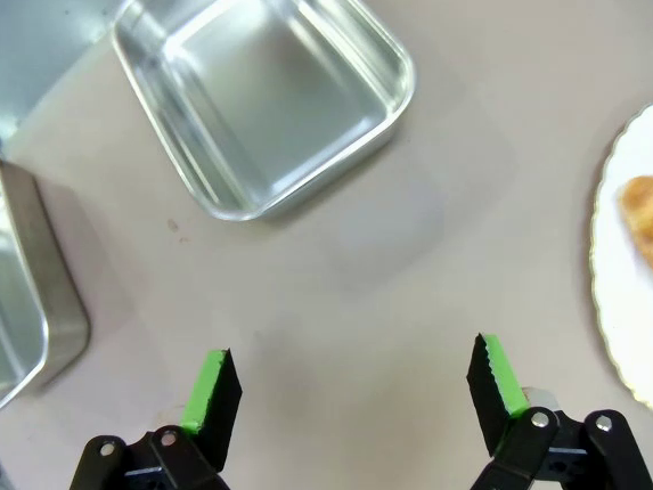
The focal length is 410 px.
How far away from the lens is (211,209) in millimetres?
198

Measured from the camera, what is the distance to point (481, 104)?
9.19 inches

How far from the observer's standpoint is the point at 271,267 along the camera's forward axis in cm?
24.7

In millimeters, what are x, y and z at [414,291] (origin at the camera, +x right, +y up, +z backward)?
(50, -26, -233)

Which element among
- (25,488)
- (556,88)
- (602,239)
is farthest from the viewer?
(25,488)

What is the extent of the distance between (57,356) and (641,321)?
373mm

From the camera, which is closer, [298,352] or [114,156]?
[298,352]

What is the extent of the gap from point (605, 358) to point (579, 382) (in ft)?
0.075

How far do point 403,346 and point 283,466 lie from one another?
0.358ft

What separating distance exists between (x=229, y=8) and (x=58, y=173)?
0.607 ft

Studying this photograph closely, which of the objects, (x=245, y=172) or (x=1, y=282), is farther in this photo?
(x=1, y=282)

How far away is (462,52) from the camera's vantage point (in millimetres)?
237

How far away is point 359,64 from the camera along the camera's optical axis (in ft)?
0.796

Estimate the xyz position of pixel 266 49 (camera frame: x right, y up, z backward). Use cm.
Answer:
(-4.0, 13.1, -25.4)

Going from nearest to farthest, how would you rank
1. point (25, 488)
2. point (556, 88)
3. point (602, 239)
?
1. point (602, 239)
2. point (556, 88)
3. point (25, 488)

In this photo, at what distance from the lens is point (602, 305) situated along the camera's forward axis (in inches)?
7.96

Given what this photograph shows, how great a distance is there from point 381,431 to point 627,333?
0.161 metres

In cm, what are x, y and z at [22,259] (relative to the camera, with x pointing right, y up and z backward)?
(-19.9, -1.0, -21.9)

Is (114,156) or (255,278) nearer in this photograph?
(255,278)

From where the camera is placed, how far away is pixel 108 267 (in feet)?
0.871

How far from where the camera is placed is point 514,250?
0.225m

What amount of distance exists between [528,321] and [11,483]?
0.473m

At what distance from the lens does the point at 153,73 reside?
24.2cm
